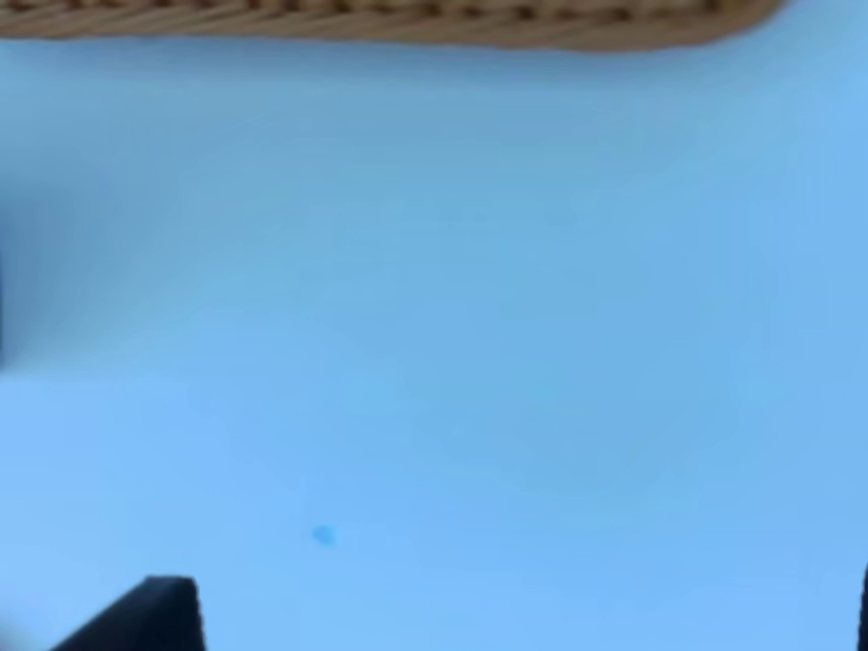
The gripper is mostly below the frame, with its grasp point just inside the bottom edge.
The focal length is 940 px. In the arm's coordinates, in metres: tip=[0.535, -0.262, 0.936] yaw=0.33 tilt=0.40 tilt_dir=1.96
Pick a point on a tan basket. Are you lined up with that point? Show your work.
Tan basket: pixel (496, 30)
Where the gripper would land: (526, 470)
Error right in the image ≈ -0.009 m
Error up in the image ≈ 0.147 m
Image right, in the arm's axes = (cos(yaw), sin(yaw)) = (cos(0.33), sin(0.33)) = (0.946, 0.324)
Image up, in the arm's axes = (-sin(yaw), cos(yaw)) = (-0.324, 0.946)
Move = error right × image right + error up × image up = -0.009 × (0.946, 0.324) + 0.147 × (-0.324, 0.946) = (-0.056, 0.136) m
Goal = tip + move = (0.535, -0.262) + (-0.056, 0.136) = (0.479, -0.126) m
Length of the move = √((-0.056)² + 0.136²) = 0.147 m
Lined up (within 0.02 m)? 0.147 ≥ 0.02, so no
